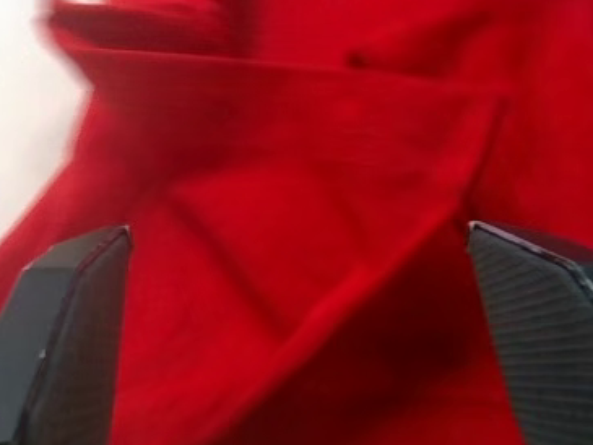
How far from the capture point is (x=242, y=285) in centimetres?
13.8

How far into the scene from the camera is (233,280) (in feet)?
0.457

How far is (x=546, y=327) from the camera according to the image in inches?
3.28

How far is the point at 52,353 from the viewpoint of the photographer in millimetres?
64

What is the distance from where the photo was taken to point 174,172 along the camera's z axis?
0.157m

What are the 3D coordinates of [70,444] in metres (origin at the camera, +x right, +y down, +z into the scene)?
(-0.024, 0.024, 0.067)

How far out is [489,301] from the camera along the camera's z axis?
10.2 centimetres

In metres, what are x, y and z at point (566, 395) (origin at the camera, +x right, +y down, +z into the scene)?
(0.031, 0.020, 0.080)

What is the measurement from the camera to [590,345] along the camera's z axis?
74 mm

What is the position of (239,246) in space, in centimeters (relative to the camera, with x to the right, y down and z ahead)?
(-1.3, 0.5, 14.3)

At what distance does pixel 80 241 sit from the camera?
0.277ft

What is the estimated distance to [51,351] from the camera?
0.210ft
